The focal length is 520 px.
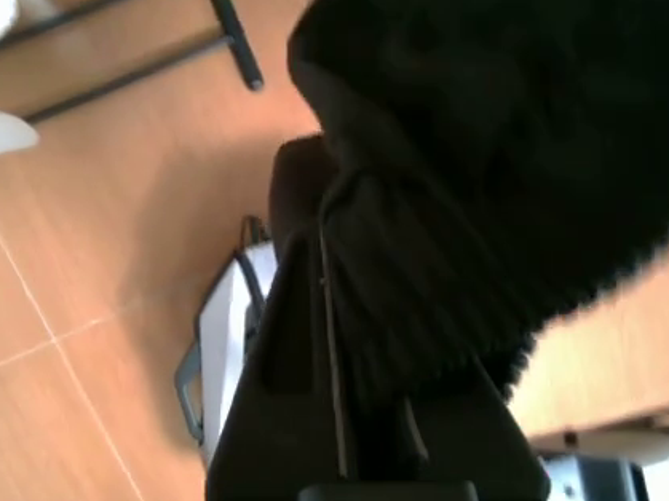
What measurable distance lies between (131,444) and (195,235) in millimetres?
550

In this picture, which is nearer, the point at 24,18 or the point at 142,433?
the point at 24,18

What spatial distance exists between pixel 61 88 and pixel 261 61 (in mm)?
445

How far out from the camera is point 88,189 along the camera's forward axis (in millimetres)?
1166

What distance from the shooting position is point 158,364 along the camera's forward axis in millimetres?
1251

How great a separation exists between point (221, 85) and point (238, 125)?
0.096 m

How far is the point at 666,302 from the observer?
1446 millimetres

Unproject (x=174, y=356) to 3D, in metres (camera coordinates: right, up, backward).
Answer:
(-0.389, -0.258, -1.254)

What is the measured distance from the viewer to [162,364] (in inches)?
49.31

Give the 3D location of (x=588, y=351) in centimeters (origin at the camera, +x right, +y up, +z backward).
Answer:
(67.0, -26.9, -141.5)

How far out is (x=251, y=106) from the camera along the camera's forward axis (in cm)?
120.6

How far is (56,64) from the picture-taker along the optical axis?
111.1cm

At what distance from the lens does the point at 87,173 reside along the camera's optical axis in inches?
45.68

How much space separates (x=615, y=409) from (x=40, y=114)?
161.7cm

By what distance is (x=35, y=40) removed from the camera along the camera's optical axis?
43.22 inches

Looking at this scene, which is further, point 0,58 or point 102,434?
point 102,434

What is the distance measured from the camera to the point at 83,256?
118.7 centimetres

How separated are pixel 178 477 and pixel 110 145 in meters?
0.830

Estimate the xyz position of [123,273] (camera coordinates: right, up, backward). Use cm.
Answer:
(-49.7, -5.4, -120.9)

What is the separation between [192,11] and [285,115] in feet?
0.990
